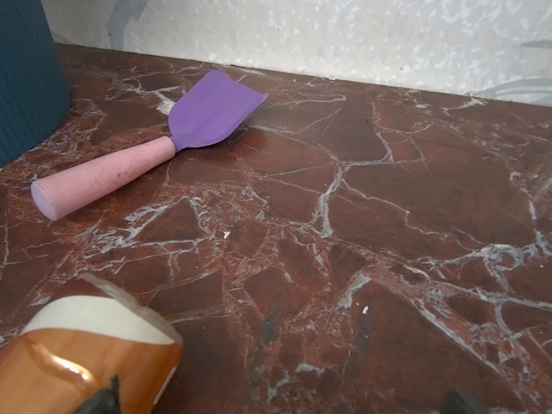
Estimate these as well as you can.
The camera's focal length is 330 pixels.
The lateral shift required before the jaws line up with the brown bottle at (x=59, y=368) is 7 centimeters left.
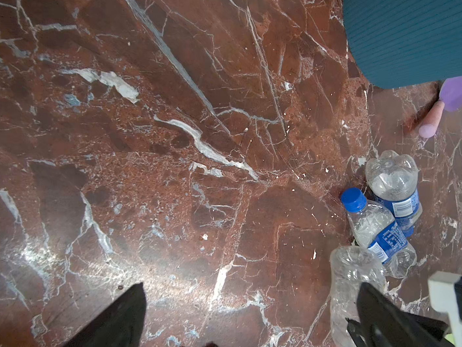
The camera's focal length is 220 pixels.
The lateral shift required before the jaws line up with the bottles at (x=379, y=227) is 19 centimeters right.
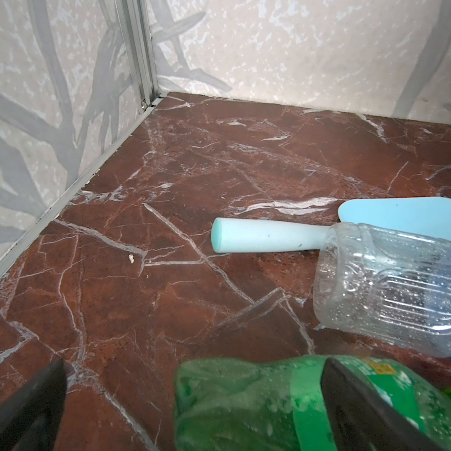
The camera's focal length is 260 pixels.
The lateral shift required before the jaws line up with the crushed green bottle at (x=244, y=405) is 2 centimeters right.
